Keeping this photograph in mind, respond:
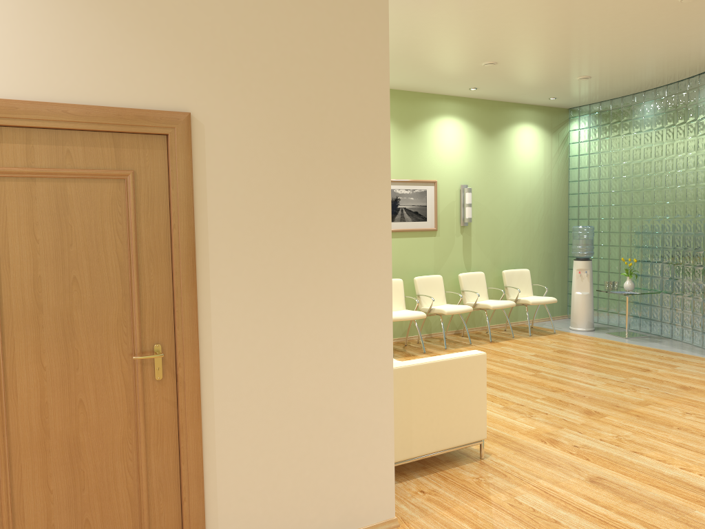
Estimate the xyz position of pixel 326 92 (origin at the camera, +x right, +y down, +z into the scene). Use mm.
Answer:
(-125, -829, 2947)

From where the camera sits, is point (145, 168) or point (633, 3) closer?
point (145, 168)

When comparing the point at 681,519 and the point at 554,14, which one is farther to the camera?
the point at 554,14

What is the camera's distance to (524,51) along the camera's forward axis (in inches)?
247

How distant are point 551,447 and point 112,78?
3.70 metres

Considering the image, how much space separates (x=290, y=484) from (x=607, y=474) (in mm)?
2164

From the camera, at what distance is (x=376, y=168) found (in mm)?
3111

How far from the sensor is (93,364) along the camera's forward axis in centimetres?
249

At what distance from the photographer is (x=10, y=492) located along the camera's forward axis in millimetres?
2359

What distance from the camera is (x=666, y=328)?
820 cm

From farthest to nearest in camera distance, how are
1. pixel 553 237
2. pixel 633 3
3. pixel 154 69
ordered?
1. pixel 553 237
2. pixel 633 3
3. pixel 154 69

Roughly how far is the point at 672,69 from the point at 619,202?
7.25 feet

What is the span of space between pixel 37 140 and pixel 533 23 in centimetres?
445

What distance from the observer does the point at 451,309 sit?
7.76 m

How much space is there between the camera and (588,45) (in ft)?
20.1

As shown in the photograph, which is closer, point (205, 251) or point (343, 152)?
point (205, 251)

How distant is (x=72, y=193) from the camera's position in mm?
2417

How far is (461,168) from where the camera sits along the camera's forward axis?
865cm

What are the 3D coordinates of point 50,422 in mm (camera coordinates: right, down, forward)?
(-1197, 627, 2421)

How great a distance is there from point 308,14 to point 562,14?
3169 mm

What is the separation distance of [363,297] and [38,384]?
4.94 feet

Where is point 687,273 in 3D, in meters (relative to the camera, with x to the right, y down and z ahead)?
(4.26, 0.12, 7.77)

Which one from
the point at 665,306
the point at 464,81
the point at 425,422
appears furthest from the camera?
the point at 665,306
